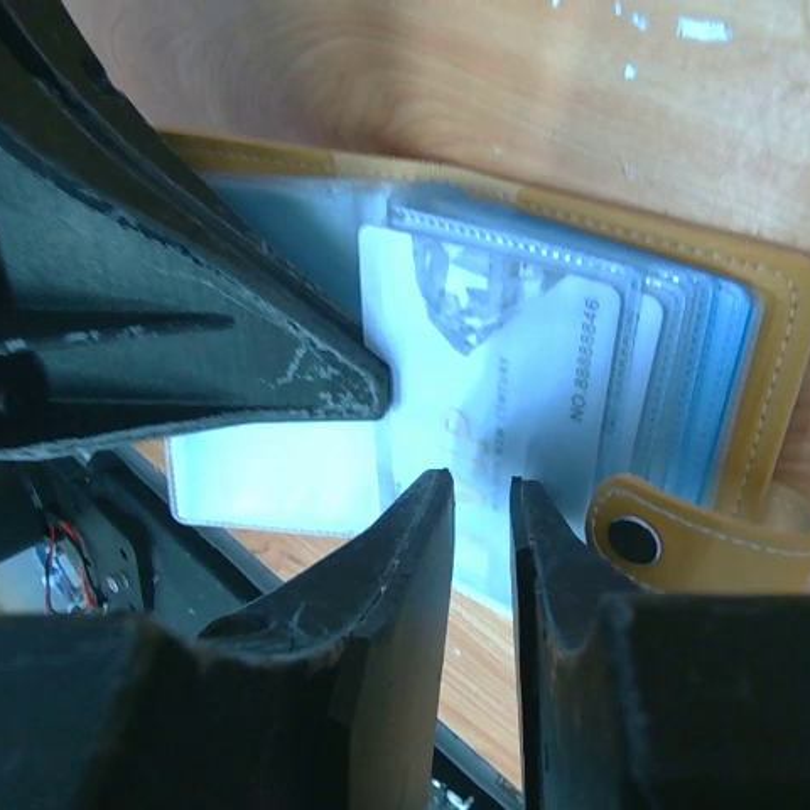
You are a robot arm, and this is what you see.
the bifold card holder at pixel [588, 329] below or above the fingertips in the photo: Above.
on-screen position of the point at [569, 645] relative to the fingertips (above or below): Below.
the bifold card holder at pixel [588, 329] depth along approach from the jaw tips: 1.0 cm.
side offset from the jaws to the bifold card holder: Right 2.0 cm.
